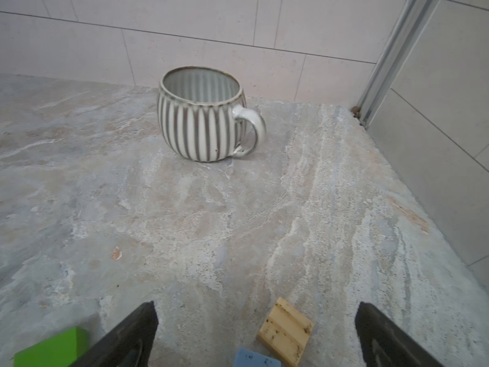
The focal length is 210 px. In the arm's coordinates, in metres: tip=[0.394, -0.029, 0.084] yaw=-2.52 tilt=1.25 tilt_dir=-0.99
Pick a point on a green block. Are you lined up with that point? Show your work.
Green block: pixel (57, 350)
Where the gripper would land if it went straight down: (241, 346)
Offset right in the image ≈ -0.108 m
Offset up in the image ≈ -0.004 m
Image right, in the arm's axes = (cos(yaw), sin(yaw)) = (cos(-2.52), sin(-2.52)) = (-0.813, -0.582)
Image up, in the arm's axes = (-sin(yaw), cos(yaw)) = (0.582, -0.813)
Move = offset right × image right + offset up × image up = -0.108 × (-0.813, -0.582) + (-0.004) × (0.582, -0.813) = (0.085, 0.066) m
Goal = tip + move = (0.394, -0.029) + (0.085, 0.066) = (0.479, 0.037) m
Length of the move = √(0.085² + 0.066²) = 0.108 m
Lined up (within 0.02 m)? 0.108 ≥ 0.02, so no
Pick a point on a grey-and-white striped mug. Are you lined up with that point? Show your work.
Grey-and-white striped mug: pixel (204, 113)
Where the gripper would land if it went straight down: (241, 346)
Offset right in the image ≈ -0.047 m
Offset up in the image ≈ 0.166 m
Image right, in the arm's axes = (cos(yaw), sin(yaw)) = (cos(-2.52), sin(-2.52)) = (-0.813, -0.582)
Image up, in the arm's axes = (-sin(yaw), cos(yaw)) = (0.582, -0.813)
Move = offset right × image right + offset up × image up = -0.047 × (-0.813, -0.582) + 0.166 × (0.582, -0.813) = (0.135, -0.108) m
Goal = tip + move = (0.394, -0.029) + (0.135, -0.108) = (0.529, -0.137) m
Length of the move = √(0.135² + (-0.108)²) = 0.173 m
Lined up (within 0.02 m)? 0.173 ≥ 0.02, so no
